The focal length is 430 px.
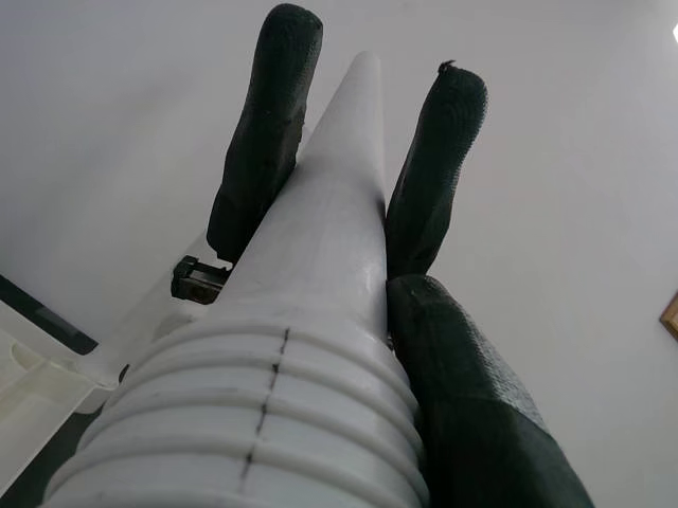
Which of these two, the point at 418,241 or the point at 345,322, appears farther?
the point at 418,241

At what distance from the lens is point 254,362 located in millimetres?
65

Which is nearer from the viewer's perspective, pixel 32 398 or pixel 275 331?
pixel 275 331

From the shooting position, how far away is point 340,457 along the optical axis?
0.057m

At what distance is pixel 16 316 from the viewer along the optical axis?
0.424 metres

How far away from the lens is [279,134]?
0.097m

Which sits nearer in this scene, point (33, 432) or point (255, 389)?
point (255, 389)

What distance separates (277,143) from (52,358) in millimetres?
388

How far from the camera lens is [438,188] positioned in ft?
0.321

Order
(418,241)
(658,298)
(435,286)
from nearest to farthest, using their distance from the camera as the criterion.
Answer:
1. (435,286)
2. (418,241)
3. (658,298)

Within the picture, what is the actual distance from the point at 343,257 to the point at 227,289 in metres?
0.023

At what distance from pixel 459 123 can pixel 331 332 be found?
0.056 m

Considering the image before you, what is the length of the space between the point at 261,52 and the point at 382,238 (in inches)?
1.99

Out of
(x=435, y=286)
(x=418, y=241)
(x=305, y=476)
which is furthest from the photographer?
(x=418, y=241)

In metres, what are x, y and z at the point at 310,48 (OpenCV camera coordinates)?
(-0.006, -0.047, 0.095)

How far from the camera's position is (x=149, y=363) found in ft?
0.235

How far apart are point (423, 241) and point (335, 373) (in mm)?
49

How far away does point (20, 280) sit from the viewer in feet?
1.888

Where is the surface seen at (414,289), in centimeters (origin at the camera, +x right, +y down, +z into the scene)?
(1.4, 0.6, 7.8)

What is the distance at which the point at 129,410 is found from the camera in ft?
0.211

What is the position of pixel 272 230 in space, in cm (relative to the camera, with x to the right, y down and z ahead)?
(-1.4, -0.6, 8.8)

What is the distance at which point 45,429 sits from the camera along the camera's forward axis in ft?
0.994

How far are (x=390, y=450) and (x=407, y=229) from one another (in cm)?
5.5
